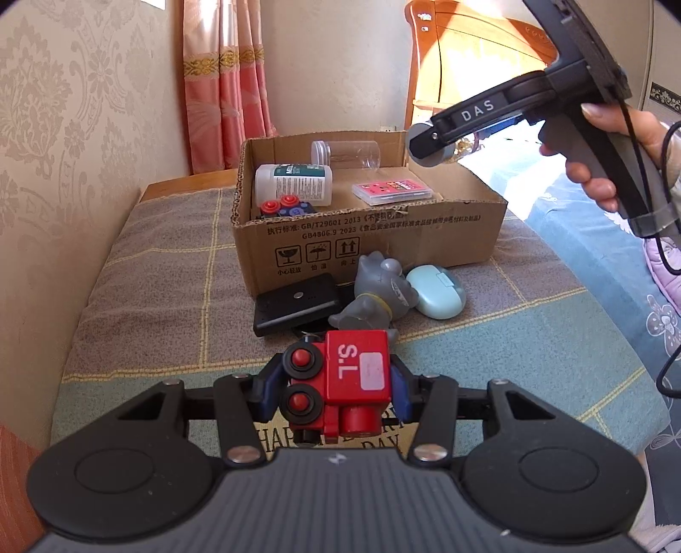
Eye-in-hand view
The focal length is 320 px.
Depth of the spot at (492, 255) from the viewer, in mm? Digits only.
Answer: 336
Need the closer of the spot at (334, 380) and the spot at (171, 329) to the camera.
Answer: spot at (334, 380)
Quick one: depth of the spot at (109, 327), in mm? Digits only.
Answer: 231
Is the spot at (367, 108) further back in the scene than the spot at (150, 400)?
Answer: Yes
